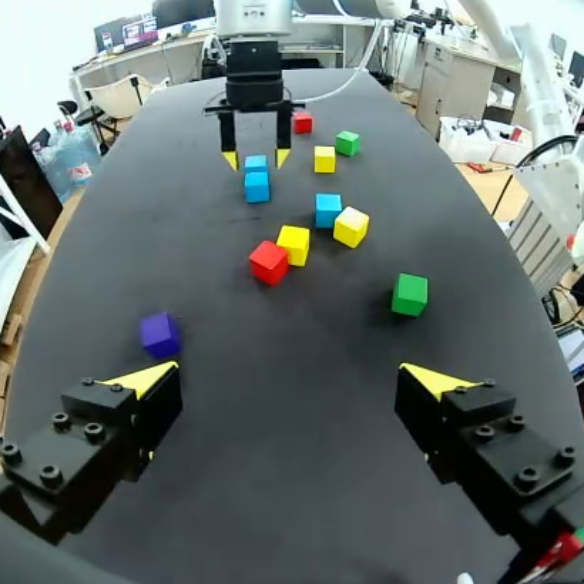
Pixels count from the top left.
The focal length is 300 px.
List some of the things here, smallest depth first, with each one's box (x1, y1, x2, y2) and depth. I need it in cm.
1. purple cube: [141, 312, 181, 359], 25.2 cm
2. green cube: [392, 273, 427, 316], 27.4 cm
3. red cube: [249, 241, 289, 286], 30.2 cm
4. yellow cube: [276, 225, 311, 266], 32.1 cm
5. yellow cube: [333, 207, 369, 248], 32.9 cm
6. blue cube: [315, 194, 343, 228], 35.2 cm
7. blue cube: [245, 171, 271, 204], 38.5 cm
8. blue cube: [244, 155, 268, 174], 41.4 cm
9. yellow cube: [315, 147, 336, 174], 42.3 cm
10. green cube: [336, 131, 360, 157], 45.5 cm
11. red cube: [293, 113, 313, 134], 51.0 cm
12. white office chair: [85, 74, 168, 120], 156.2 cm
13. computer monitor: [122, 14, 158, 50], 188.8 cm

